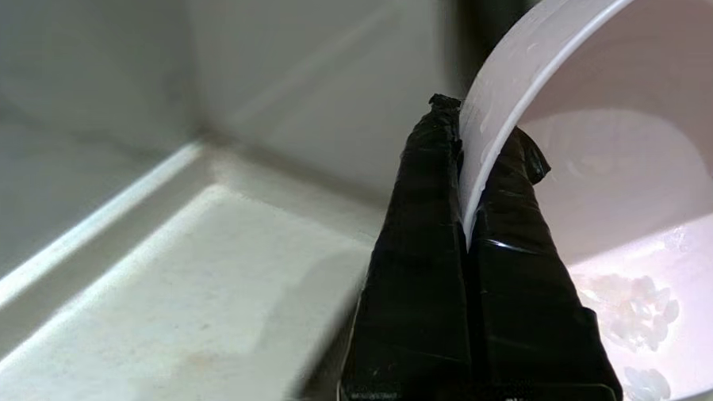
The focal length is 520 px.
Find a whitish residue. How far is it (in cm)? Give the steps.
Pixel: (634, 306)
Edges: (626, 277), (626, 348)
Apparent size = 348 − 277 = 71 px
True size ≈ 2.2 cm
Distance from the camera = focal length × true size ÷ apparent size = 520 × 2.2 ÷ 71 = 16.1 cm
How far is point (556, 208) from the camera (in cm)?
17.2
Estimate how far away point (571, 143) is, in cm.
16.5
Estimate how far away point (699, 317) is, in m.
0.159
